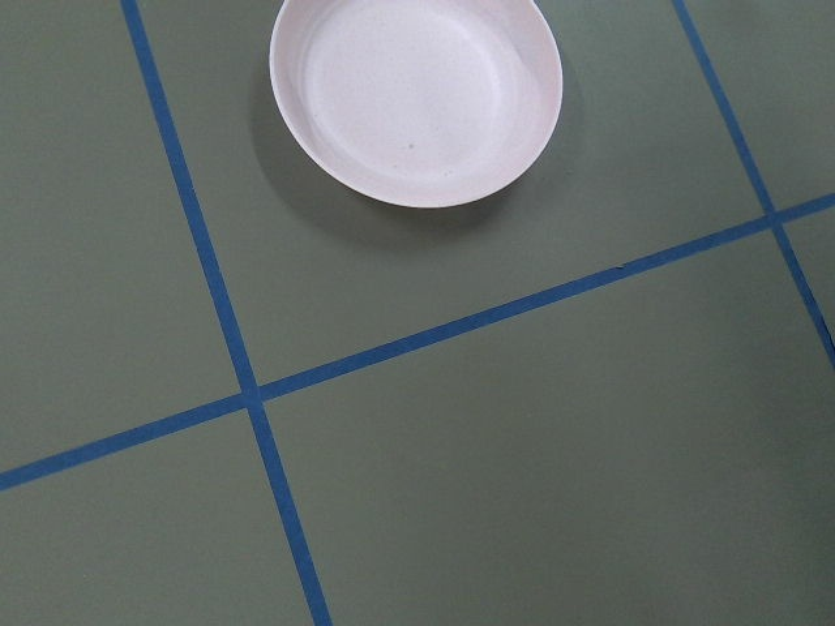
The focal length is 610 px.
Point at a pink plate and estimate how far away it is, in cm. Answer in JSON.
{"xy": [422, 101], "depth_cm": 43.1}
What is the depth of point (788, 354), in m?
0.444
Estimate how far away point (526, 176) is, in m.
0.437
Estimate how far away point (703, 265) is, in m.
0.446
